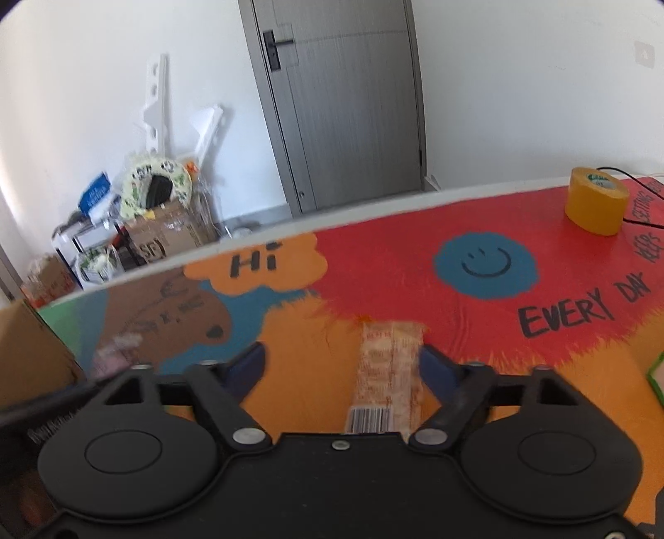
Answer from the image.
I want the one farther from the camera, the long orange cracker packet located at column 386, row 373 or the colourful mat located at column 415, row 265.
the colourful mat

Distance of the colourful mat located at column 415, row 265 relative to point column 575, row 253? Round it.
16 centimeters

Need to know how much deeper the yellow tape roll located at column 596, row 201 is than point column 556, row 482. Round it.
20 centimeters

